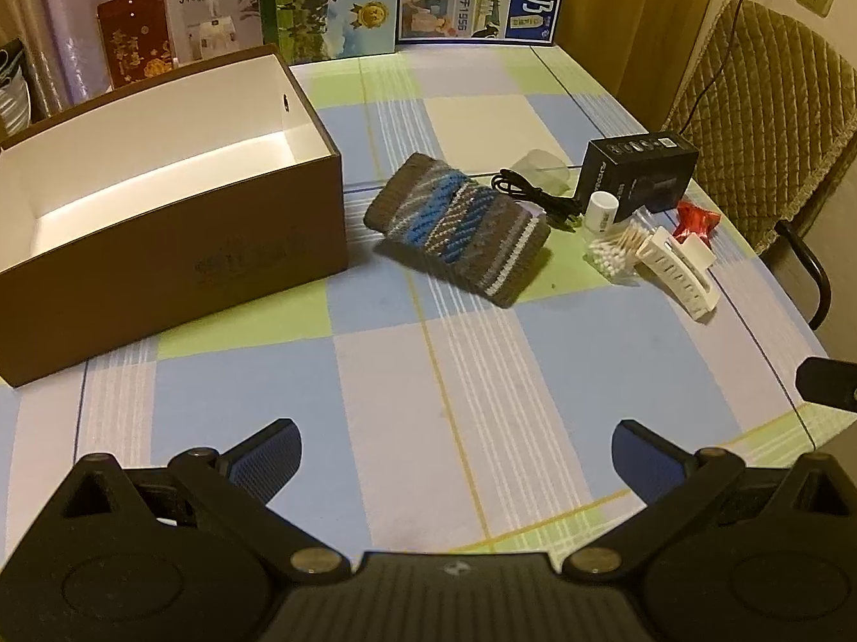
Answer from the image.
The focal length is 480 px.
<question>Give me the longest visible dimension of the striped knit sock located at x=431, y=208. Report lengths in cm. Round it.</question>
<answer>Around 14 centimeters</answer>
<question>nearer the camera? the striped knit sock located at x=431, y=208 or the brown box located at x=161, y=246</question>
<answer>The brown box</answer>
